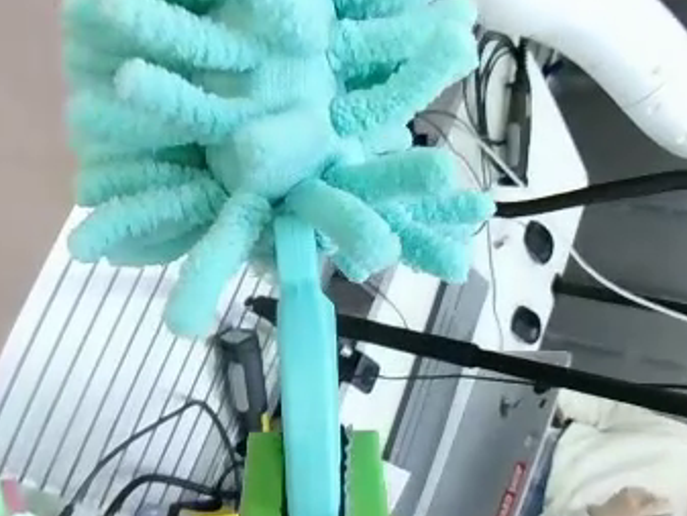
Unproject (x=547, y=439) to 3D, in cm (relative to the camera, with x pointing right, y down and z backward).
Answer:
(32.7, 28.5, -111.6)

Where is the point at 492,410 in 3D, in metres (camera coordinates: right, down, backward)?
(0.256, 0.259, -1.220)

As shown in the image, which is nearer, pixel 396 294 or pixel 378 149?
pixel 378 149

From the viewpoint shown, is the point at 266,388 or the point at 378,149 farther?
the point at 266,388

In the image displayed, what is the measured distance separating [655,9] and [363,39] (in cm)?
70.4

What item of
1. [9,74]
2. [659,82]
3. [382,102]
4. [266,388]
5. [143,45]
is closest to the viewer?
[143,45]

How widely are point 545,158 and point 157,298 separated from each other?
0.927 metres

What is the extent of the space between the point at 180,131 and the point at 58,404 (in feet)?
2.286

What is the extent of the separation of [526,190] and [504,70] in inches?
9.89

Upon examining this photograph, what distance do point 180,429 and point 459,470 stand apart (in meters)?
0.521

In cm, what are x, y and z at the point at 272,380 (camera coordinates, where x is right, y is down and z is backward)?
(-9.7, 16.7, -98.9)

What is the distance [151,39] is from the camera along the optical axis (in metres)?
0.120

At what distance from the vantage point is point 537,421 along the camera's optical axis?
114.1 cm

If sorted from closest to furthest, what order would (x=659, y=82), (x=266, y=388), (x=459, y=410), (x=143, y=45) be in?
(x=143, y=45), (x=659, y=82), (x=266, y=388), (x=459, y=410)

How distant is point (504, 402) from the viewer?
1214 mm

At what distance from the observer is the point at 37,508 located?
0.711 meters

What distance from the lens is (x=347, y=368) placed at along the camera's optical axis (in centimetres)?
98.3

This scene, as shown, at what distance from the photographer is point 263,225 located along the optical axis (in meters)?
0.130

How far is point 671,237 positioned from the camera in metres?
2.813

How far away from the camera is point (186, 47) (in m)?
0.122

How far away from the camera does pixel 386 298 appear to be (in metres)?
1.044

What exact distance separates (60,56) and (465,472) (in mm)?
932

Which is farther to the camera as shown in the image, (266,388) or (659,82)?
(266,388)
